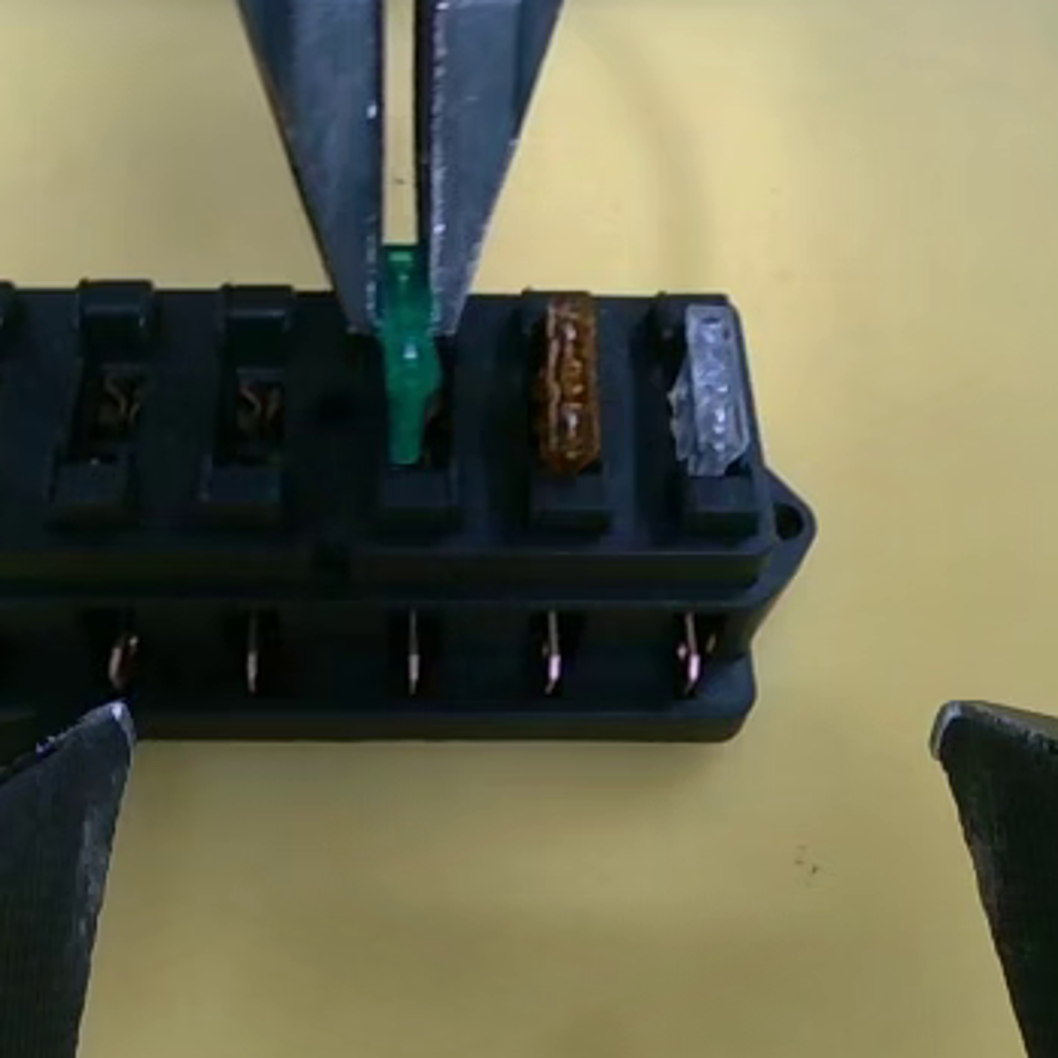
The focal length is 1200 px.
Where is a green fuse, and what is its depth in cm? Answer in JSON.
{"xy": [413, 377], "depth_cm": 11.2}
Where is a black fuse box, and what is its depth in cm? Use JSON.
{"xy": [143, 501], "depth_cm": 11.7}
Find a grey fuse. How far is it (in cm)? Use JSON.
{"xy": [710, 392], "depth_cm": 12.1}
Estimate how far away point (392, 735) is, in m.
0.134
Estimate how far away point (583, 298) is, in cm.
12.5
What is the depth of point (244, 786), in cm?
13.7
